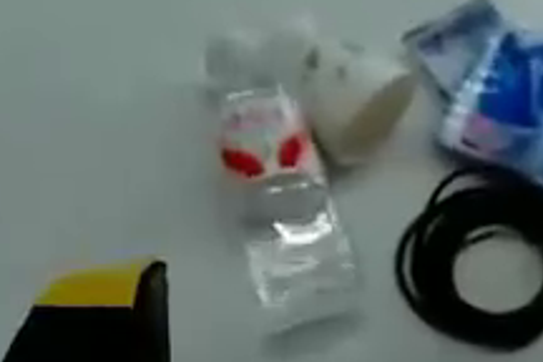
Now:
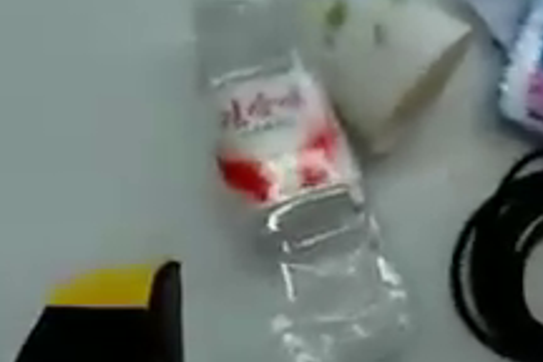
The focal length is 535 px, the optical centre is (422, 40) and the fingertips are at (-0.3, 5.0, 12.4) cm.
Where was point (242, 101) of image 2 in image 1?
[240, 114]
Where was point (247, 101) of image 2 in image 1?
[243, 114]
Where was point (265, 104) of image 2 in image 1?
[256, 116]
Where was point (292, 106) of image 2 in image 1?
[277, 120]
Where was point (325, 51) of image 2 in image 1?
[302, 86]
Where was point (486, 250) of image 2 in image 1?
[424, 248]
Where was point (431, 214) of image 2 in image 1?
[381, 216]
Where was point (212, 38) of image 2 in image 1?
[215, 76]
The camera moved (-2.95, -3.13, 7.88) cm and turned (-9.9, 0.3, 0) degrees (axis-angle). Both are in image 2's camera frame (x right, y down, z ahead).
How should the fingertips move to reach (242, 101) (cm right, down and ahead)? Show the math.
In image 1: (240, 114)
Lens distortion: small
Without the rotation = (240, 114) rotated by (9.9, -0.3, 0) degrees = (238, 21)
Disparity in y = 21 - 101 = -80 px
Pixels from centre = 21 - 40 = -19 px
Depth = (focal length * move down - pixels from centre * move ahead) / disparity = (535 * (-3.13) - (-19) * 7.88) / (-80) = (-1674.55 - (-149.72)) / (-80) = -1524.83 / (-80) = 19.1 cm
Right of the camera ≈ -6.7 cm
Down from the camera ≈ 2.3 cm
Offset = (right, down, depth) - fingertips = (-6.7, 2.3, 19.1) - (-0.3, 5.0, 12.4) = (-6.4, -2.7, 6.7) cm
Would closing now pinch that exact spot? no
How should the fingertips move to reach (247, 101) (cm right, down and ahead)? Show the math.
In image 1: (243, 114)
Lens distortion: small
Without the rotation = (243, 114) rotated by (9.9, -0.3, 0) degrees = (241, 21)
Disparity in y = 21 - 101 = -80 px
Pixels from centre = 21 - 40 = -19 px
Depth = (focal length * move down - pixels from centre * move ahead) / disparity = (535 * (-3.13) - (-19) * 7.88) / (-80) = (-1674.55 - (-149.72)) / (-80) = -1524.83 / (-80) = 19.1 cm
Right of the camera ≈ -6.5 cm
Down from the camera ≈ 2.3 cm
Offset = (right, down, depth) - fingertips = (-6.5, 2.3, 19.1) - (-0.3, 5.0, 12.4) = (-6.2, -2.7, 6.7) cm
Would closing now pinch that exact spot? no
